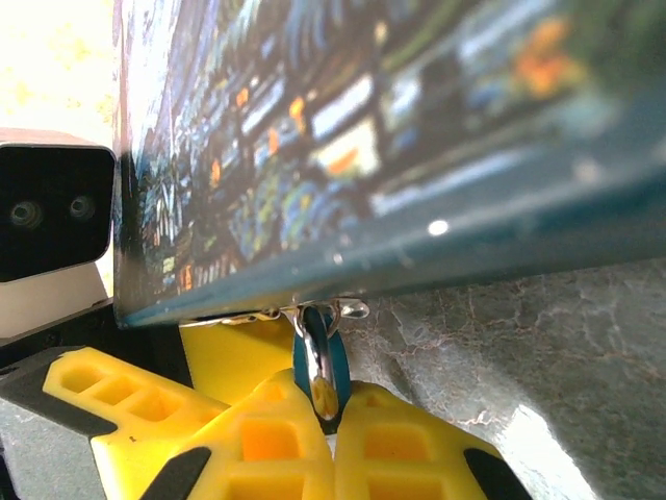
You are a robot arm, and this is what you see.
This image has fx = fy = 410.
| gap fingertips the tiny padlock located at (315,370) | 1.7 centimeters |
